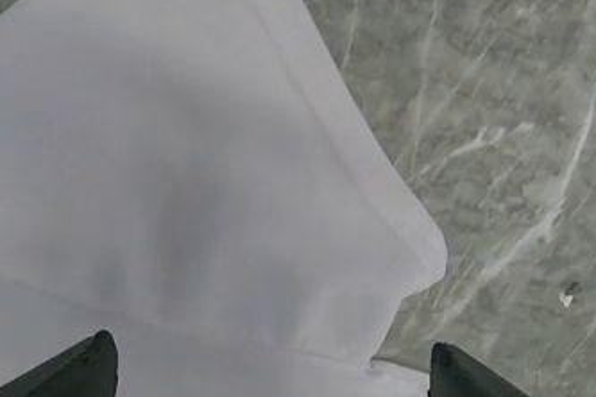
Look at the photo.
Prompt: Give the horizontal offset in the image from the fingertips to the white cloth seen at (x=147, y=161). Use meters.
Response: Left 0.043 meters.

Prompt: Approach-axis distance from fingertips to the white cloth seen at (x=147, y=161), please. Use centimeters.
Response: Approximately 8.6 centimeters.

